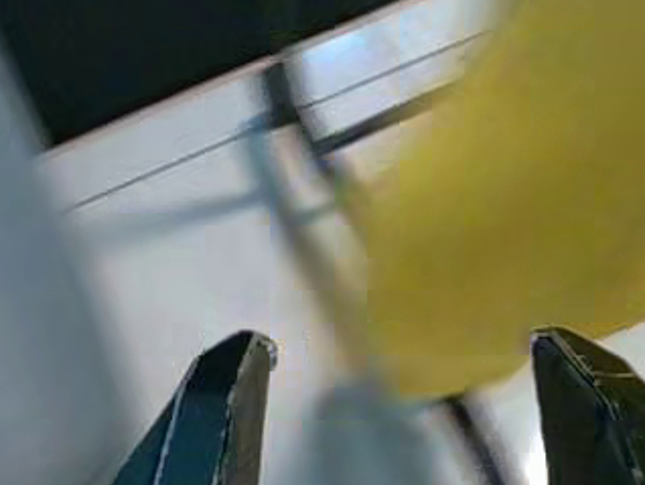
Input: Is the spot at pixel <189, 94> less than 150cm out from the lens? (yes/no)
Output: yes
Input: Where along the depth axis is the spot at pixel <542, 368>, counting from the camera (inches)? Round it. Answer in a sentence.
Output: The spot at pixel <542, 368> has a depth from the camera of 4in.
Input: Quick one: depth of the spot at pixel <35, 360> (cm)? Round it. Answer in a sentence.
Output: The range from the camera to the spot at pixel <35, 360> is 45cm.
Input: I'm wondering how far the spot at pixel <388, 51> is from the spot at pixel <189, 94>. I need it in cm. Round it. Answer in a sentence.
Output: Measured in 3D, the distance from the spot at pixel <189, 94> to the spot at pixel <388, 51> is 22cm.
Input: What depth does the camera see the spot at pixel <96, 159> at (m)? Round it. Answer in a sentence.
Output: The spot at pixel <96, 159> is at a depth of 0.88m.
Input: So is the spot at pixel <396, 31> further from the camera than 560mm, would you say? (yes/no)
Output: yes
